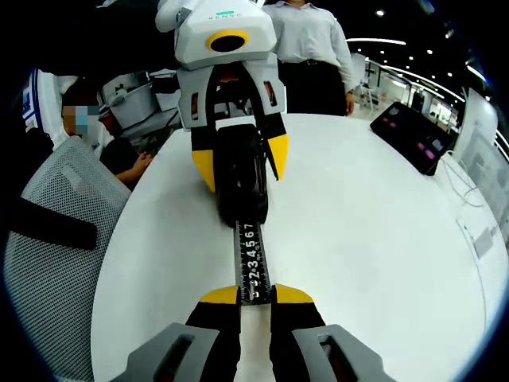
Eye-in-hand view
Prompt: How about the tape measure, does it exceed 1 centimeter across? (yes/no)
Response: Yes

